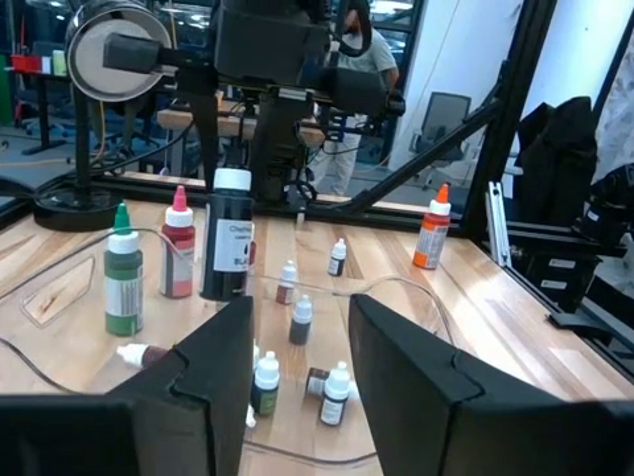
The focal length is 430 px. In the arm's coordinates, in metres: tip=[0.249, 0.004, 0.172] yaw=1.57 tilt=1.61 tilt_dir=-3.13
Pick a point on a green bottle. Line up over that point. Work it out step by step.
Green bottle: pixel (123, 255)
Going straight down, the gripper lands: below the image
Error right in the image ≈ -0.125 m
Error up in the image ≈ 0.246 m
Image right, in the arm's axes = (cos(yaw), sin(yaw)) = (cos(1.57), sin(1.57)) = (0.001, 1.000)
Image up, in the arm's axes = (-sin(yaw), cos(yaw)) = (-1.000, 0.001)
Move = error right · image right + error up · image up = -0.125 · (0.001, 1.000) + 0.246 · (-1.000, 0.001) = (-0.246, -0.125) m
New position = tip + move = (0.249, 0.004) + (-0.246, -0.125) = (0.003, -0.121) m
Length of the move = √((-0.246)² + (-0.125)²) = 0.276 m
Lined up to begin with (within 0.02 m)? 0.276 ≥ 0.02, so no
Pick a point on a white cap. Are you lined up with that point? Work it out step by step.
White cap: pixel (231, 179)
Going straight down, the gripper lands: below the image
Error right in the image ≈ -0.036 m
Error up in the image ≈ 0.198 m
Image right, in the arm's axes = (cos(yaw), sin(yaw)) = (cos(1.57), sin(1.57)) = (0.001, 1.000)
Image up, in the arm's axes = (-sin(yaw), cos(yaw)) = (-1.000, 0.001)
Move = error right · image right + error up · image up = -0.036 · (0.001, 1.000) + 0.198 · (-1.000, 0.001) = (-0.198, -0.036) m
New position = tip + move = (0.249, 0.004) + (-0.198, -0.036) = (0.051, -0.032) m
Length of the move = √((-0.198)² + (-0.036)²) = 0.201 m
Lined up (within 0.02 m)? 0.201 ≥ 0.02, so no
